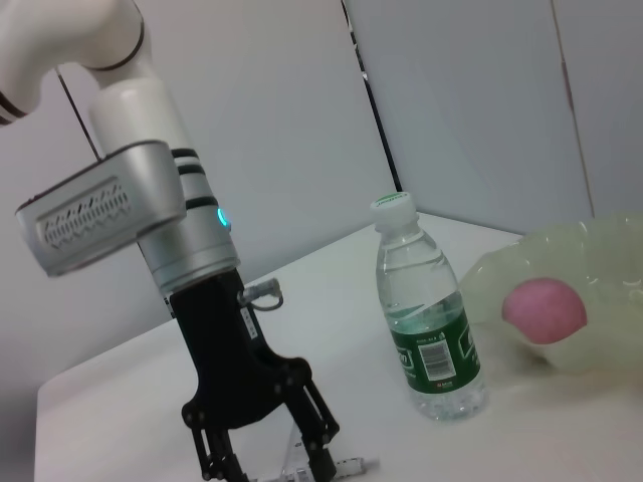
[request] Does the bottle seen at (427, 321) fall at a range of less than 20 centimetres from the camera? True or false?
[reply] False
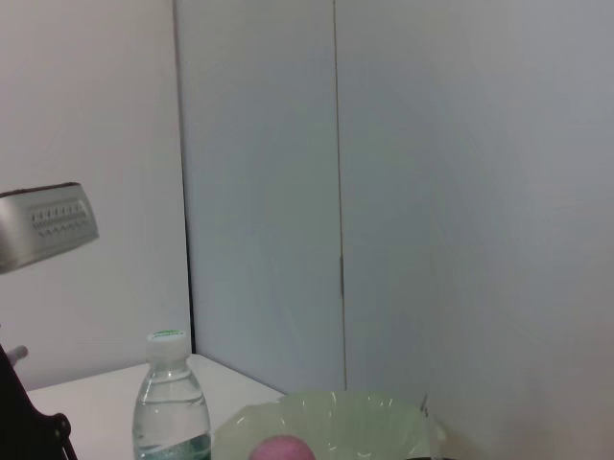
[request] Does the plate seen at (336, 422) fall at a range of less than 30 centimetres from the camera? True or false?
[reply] False
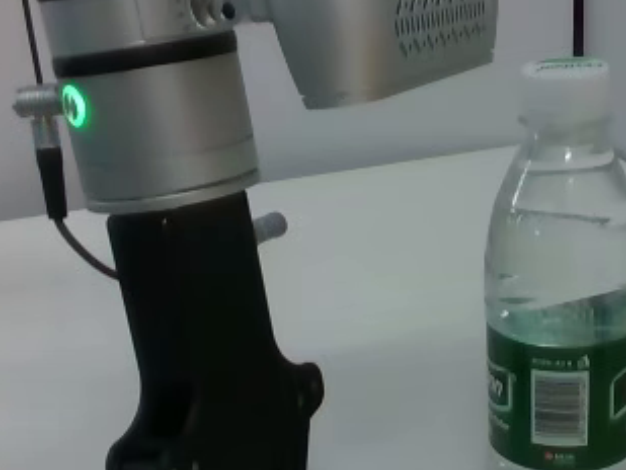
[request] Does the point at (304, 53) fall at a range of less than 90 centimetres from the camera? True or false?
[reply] True
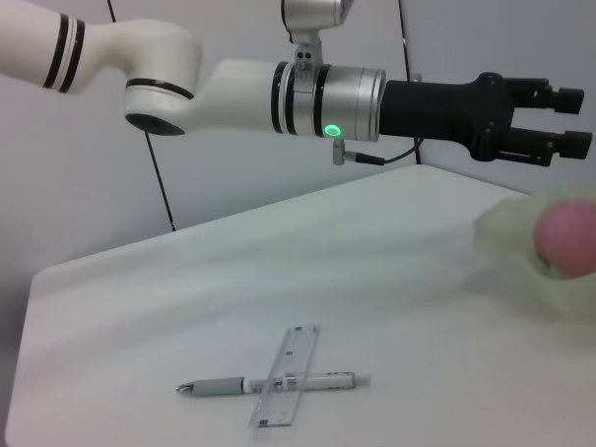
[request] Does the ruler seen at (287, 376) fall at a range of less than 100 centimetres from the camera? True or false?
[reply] True
